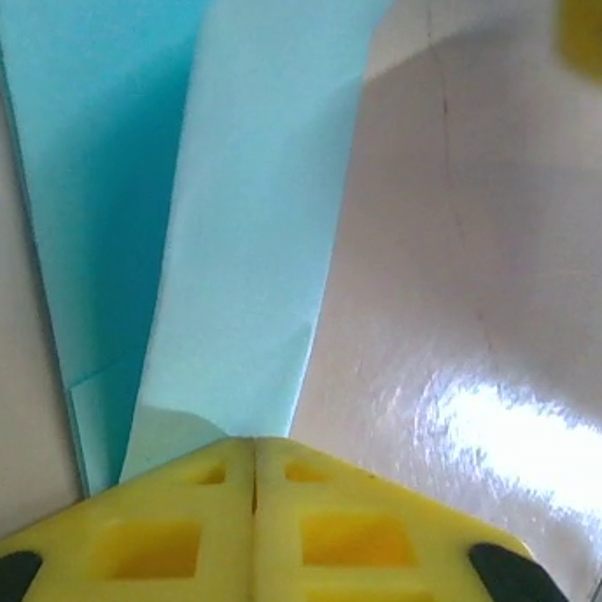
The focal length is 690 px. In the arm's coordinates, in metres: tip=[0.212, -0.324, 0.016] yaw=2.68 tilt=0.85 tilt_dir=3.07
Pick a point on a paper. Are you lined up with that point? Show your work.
Paper: pixel (259, 151)
Spot straight below the gripper: (230, 464)
Error right in the image ~ 0.005 m
Error up in the image ~ 0.043 m
Image right, in the arm's axes = (cos(yaw), sin(yaw)) = (cos(2.68), sin(2.68)) = (-0.895, 0.445)
Image up, in the arm's axes = (-sin(yaw), cos(yaw)) = (-0.445, -0.895)
Move = error right * image right + error up * image up = 0.005 * (-0.895, 0.445) + 0.043 * (-0.445, -0.895) = (-0.024, -0.036) m
Target = tip + move = (0.212, -0.324) + (-0.024, -0.036) = (0.188, -0.360) m
Distance to move = sqrt((-0.024)**2 + (-0.036)**2) = 0.043 m
Lined up (within 0.02 m)? 0.043 >= 0.02, so no
